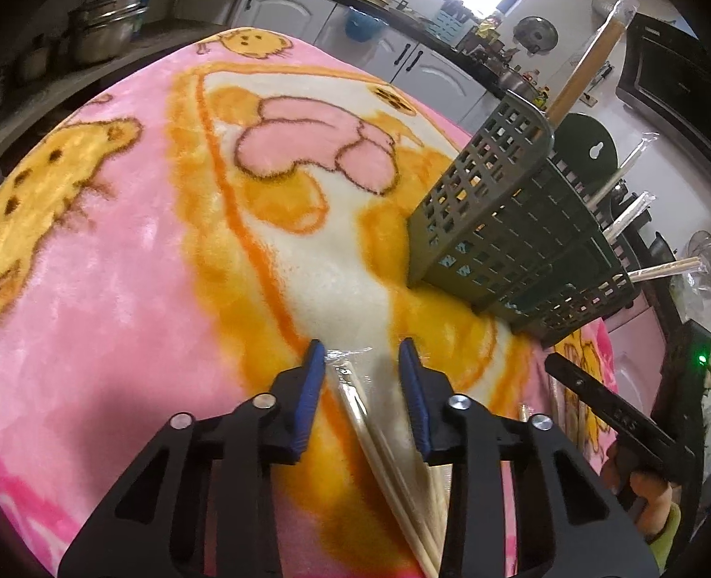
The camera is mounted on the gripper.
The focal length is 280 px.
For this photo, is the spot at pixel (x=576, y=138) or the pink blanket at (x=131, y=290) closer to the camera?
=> The pink blanket at (x=131, y=290)
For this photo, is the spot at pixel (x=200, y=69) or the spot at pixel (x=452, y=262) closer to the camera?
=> The spot at pixel (x=452, y=262)
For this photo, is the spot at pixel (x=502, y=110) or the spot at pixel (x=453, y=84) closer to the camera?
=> The spot at pixel (x=502, y=110)
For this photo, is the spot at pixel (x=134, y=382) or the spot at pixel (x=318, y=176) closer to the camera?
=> The spot at pixel (x=134, y=382)
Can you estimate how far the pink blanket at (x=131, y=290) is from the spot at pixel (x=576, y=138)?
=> 27.3 cm
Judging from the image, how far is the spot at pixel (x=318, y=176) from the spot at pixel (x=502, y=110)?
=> 12.8 cm
